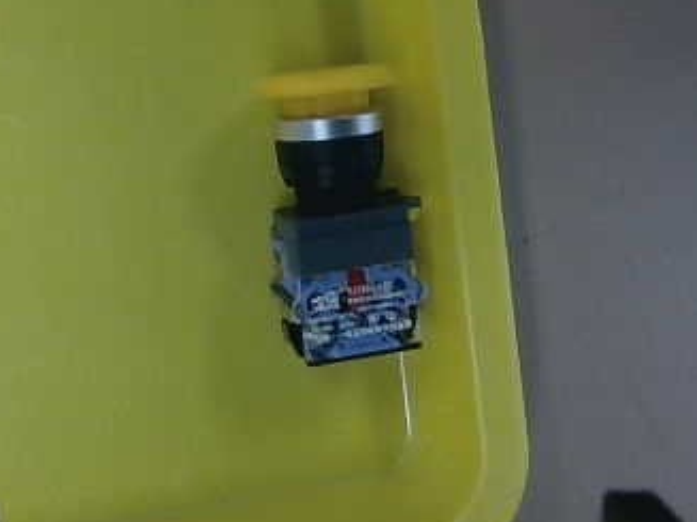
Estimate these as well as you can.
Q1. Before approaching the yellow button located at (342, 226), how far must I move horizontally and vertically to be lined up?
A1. right: 2.0 cm; up: 3.0 cm

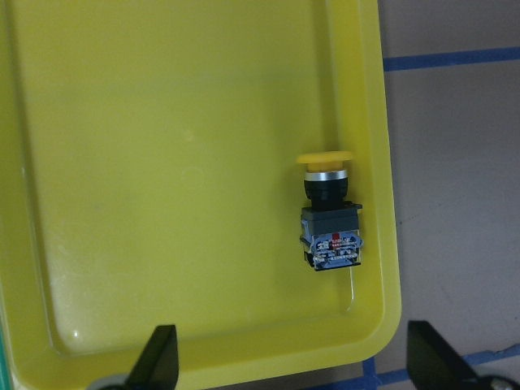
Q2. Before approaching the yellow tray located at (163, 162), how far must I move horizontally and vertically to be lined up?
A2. left: 7.9 cm; up: 6.8 cm

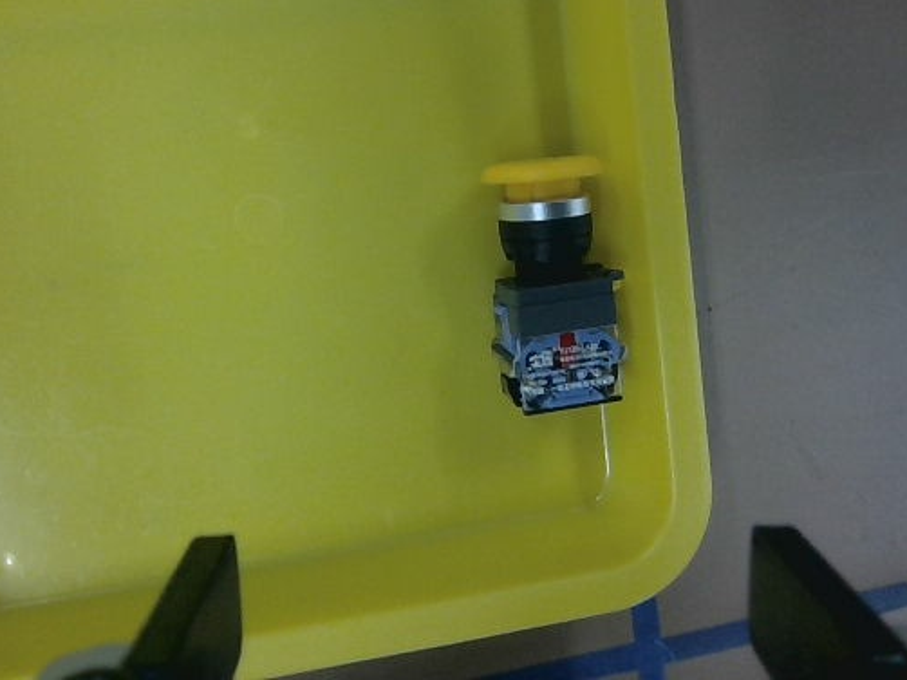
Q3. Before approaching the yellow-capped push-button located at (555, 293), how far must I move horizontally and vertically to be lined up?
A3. right: 2.7 cm; up: 3.2 cm

